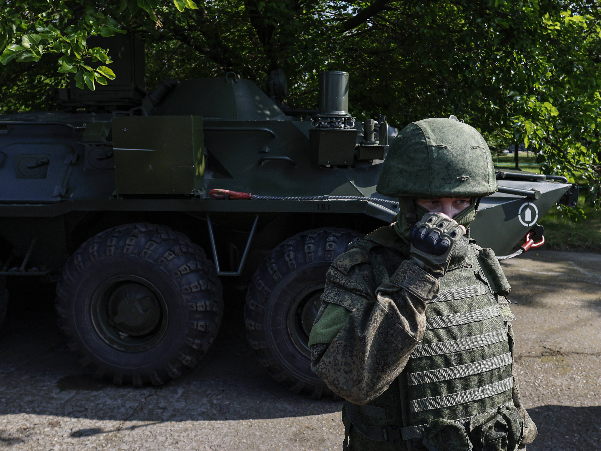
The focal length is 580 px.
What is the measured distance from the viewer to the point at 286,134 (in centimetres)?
429

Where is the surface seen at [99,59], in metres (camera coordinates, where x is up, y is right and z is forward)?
(1.07, -1.29, 3.77)

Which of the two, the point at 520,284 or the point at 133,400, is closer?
the point at 133,400

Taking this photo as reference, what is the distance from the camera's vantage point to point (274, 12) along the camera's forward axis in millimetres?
6269

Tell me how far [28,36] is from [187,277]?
1.79 metres

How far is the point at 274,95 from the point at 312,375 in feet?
8.63

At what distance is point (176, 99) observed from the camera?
15.6 feet

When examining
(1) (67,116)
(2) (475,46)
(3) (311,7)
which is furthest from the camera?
(3) (311,7)

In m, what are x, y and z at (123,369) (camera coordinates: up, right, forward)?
(-0.98, -1.21, 3.99)

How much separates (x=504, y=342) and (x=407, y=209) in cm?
53

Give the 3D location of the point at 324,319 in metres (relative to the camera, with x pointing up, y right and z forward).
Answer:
(-0.26, 0.07, 1.59)

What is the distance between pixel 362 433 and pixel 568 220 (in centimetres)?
978

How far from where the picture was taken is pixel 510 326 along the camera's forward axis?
1.87 m

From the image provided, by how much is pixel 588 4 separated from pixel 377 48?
277 cm

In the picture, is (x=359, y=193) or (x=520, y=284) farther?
(x=520, y=284)

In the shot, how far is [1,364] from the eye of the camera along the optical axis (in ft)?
14.5

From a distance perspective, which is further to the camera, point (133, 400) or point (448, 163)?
point (133, 400)

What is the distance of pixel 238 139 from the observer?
169 inches

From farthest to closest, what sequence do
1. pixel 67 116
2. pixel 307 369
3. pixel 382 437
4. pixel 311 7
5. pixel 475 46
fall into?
pixel 311 7 → pixel 475 46 → pixel 67 116 → pixel 307 369 → pixel 382 437

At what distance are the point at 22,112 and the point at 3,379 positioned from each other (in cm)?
272

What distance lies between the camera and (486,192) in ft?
5.75

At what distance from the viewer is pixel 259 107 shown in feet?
15.3

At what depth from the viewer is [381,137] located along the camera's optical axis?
429 cm
